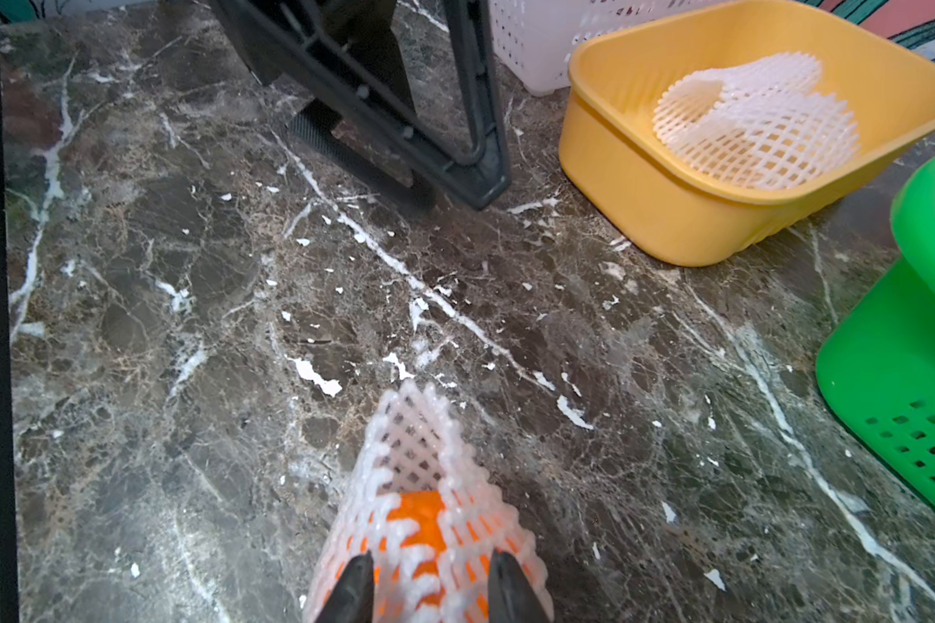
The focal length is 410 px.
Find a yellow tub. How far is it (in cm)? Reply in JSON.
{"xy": [689, 218], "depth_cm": 22.7}
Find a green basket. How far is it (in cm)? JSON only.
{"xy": [908, 322], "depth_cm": 16.6}
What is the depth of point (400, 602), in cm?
9.6
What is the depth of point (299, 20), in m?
0.096
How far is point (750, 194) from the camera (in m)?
0.201
